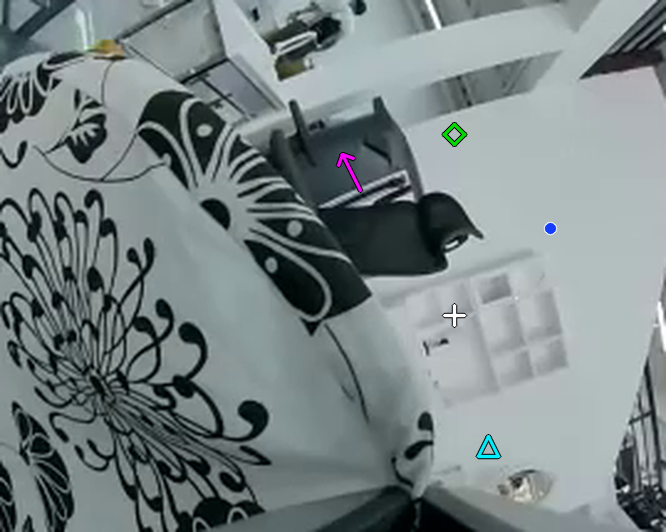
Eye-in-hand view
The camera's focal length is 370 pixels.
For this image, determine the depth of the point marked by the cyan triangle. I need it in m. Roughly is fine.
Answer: Approx. 2.7 meters
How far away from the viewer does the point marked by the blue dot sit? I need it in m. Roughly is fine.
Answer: Approx. 2.7 meters
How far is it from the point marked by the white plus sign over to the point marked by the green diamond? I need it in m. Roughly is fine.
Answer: Approx. 1.4 meters
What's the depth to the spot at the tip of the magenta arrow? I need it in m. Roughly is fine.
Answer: Approx. 1.6 meters
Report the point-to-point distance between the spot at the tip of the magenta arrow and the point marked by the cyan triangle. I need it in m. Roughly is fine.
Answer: Approx. 2.6 meters
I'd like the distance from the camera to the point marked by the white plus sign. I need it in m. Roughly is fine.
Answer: Approx. 2.7 meters
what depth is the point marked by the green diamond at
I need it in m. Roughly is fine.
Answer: Approx. 2.8 meters
